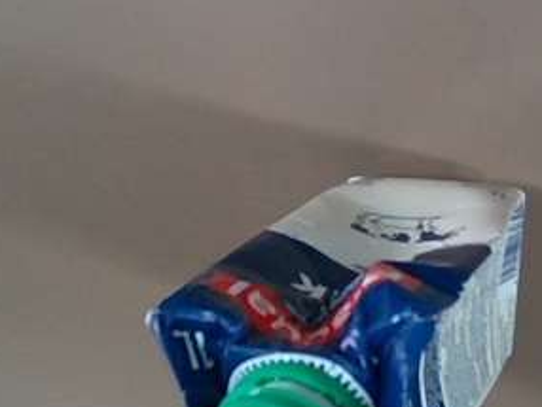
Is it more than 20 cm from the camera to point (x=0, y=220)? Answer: yes
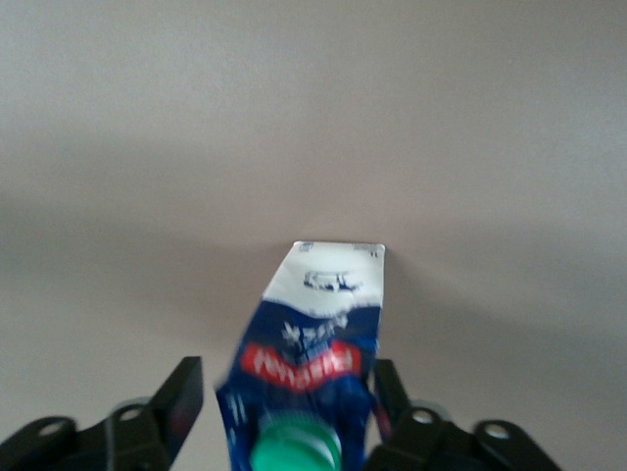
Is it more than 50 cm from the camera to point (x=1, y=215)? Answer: no
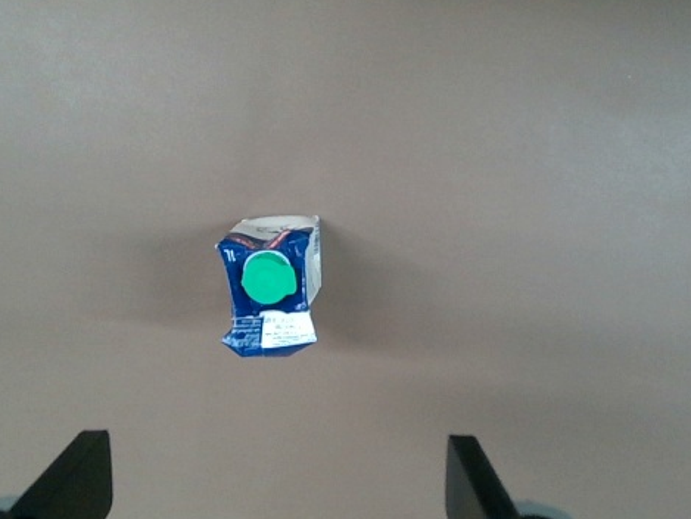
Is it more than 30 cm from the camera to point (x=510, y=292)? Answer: yes
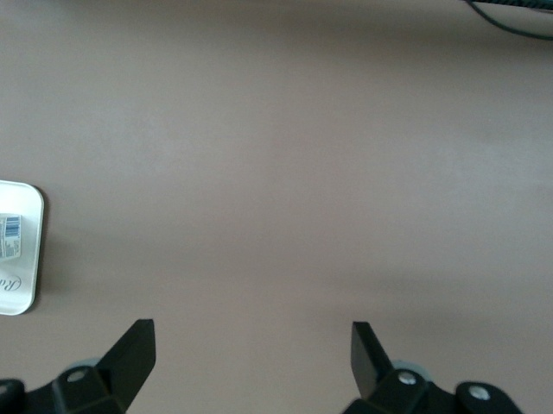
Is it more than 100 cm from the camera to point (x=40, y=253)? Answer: no
